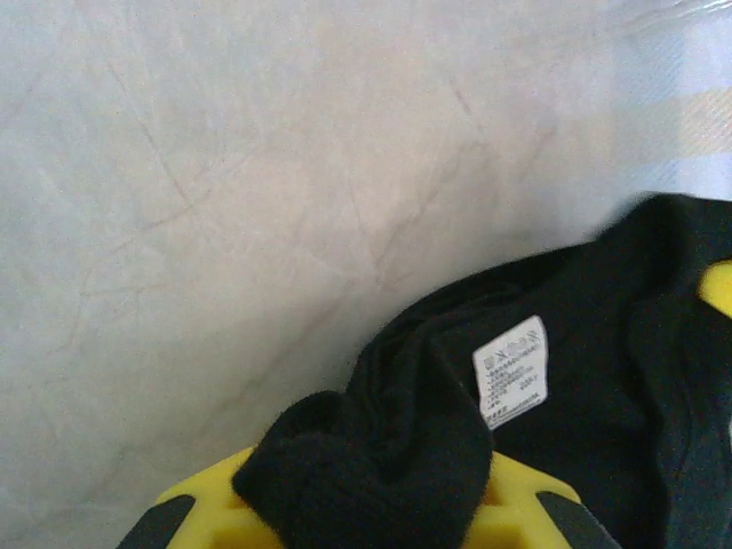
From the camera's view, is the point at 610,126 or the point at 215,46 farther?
the point at 610,126

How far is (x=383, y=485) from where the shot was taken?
0.214ft

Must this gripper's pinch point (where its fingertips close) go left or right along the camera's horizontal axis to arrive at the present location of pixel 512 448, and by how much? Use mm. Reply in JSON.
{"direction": "right", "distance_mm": 42}

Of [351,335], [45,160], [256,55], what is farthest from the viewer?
[351,335]

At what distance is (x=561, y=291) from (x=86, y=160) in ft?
0.393

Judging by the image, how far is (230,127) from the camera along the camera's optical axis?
0.089 meters

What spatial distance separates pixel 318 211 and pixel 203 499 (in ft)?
0.211

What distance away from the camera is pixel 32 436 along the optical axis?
0.225ft

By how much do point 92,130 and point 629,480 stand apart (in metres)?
0.173

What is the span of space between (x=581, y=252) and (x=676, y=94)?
0.293m

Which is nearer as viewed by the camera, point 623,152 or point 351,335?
point 351,335

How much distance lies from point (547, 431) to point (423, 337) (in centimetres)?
5.7

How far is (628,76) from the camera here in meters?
0.258

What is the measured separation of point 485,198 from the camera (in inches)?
6.10

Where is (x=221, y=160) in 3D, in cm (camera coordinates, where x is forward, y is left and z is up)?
(8.8, 2.7, 2.3)

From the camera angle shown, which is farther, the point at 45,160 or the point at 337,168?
the point at 337,168

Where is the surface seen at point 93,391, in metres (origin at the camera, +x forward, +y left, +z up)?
(0.074, 0.044, -0.019)

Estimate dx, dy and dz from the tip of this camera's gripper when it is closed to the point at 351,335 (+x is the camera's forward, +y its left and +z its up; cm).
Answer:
(2.1, 0.3, 2.0)

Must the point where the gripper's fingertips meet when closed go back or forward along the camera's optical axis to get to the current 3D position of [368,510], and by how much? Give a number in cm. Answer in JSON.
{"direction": "back", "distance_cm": 3.3}

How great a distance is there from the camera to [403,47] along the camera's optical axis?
12.3 cm

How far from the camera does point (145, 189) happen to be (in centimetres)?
7.9

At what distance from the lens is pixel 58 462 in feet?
0.232

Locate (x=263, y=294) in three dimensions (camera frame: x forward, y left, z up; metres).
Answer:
(0.096, 0.020, -0.004)

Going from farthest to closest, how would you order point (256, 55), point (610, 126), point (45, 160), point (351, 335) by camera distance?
point (610, 126) → point (351, 335) → point (256, 55) → point (45, 160)

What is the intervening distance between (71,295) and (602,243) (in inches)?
5.59

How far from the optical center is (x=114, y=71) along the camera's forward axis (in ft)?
0.245

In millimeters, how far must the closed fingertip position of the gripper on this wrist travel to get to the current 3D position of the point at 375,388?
12
